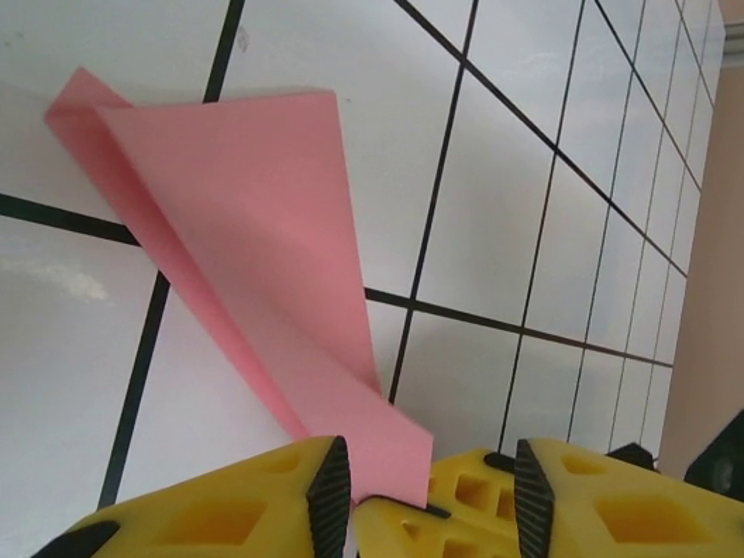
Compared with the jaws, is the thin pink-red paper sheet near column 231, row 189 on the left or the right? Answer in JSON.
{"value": "left"}
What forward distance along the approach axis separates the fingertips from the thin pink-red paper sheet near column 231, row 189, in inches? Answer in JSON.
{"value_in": 2.7}
